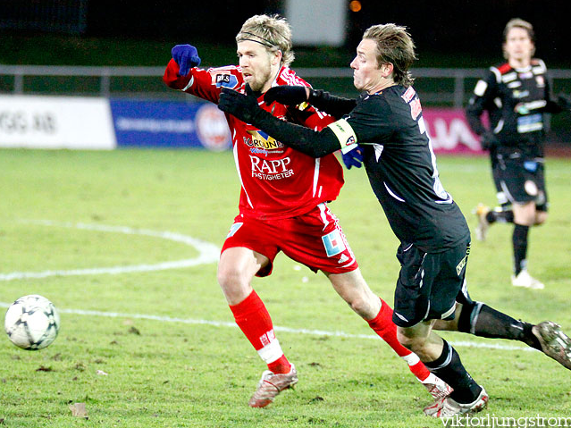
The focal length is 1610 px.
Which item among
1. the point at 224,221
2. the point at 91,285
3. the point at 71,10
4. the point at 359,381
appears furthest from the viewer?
the point at 71,10

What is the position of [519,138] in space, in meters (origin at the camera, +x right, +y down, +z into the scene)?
(2.33, -0.75, 16.04)

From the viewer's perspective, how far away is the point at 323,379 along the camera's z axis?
9952mm

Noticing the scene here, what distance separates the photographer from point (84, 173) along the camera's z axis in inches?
1305

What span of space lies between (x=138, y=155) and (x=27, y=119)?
12.0ft

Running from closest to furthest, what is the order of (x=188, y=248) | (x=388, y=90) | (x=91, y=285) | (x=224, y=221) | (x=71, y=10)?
(x=388, y=90), (x=91, y=285), (x=188, y=248), (x=224, y=221), (x=71, y=10)

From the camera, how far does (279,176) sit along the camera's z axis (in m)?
9.50

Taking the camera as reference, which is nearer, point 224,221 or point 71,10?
point 224,221

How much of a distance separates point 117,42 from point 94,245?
143ft

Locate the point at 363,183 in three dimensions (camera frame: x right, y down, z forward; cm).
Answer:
(157, -61, 3262)

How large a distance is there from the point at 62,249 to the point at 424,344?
33.3 ft

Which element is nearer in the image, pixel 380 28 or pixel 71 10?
pixel 380 28

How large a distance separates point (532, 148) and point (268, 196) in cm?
693

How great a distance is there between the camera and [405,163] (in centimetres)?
818

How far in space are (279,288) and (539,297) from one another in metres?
2.41

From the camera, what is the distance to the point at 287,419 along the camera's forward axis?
27.9ft

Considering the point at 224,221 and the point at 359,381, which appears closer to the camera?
the point at 359,381

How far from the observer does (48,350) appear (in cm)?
1093

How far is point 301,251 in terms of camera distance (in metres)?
9.55

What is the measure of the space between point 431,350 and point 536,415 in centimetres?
66

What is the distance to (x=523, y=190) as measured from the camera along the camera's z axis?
630 inches

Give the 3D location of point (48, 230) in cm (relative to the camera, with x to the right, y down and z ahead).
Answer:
(-302, 21, 2062)

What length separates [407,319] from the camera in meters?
8.30
